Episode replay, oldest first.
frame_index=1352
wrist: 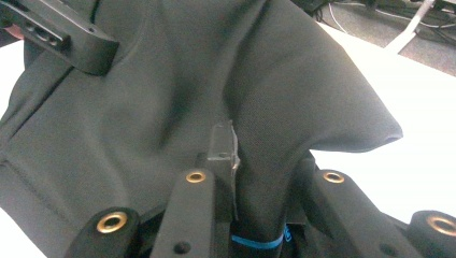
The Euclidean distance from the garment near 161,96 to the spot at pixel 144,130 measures 2.7 centimetres.
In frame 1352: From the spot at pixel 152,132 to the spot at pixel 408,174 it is 25.3 centimetres.
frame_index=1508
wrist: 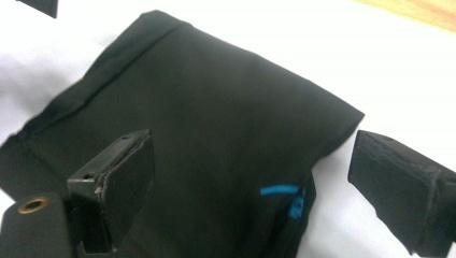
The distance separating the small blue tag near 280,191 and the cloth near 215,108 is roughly 7.8 centimetres.
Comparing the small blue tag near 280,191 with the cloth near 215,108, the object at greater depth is the cloth.
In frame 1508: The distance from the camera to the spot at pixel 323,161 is 15.7 centimetres.
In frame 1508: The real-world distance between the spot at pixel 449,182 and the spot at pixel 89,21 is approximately 33.1 centimetres.
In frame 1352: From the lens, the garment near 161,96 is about 16.3 centimetres away.
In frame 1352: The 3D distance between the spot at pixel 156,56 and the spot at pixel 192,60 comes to 2.8 centimetres.
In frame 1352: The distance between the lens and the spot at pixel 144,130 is 16.1 centimetres.
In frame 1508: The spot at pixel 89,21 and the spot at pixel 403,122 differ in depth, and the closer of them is the spot at pixel 403,122.
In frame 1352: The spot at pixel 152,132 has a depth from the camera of 16.1 centimetres.
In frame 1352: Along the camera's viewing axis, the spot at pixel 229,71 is 14.6 centimetres out.
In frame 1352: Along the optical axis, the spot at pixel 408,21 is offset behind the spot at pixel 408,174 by 128.8 centimetres.
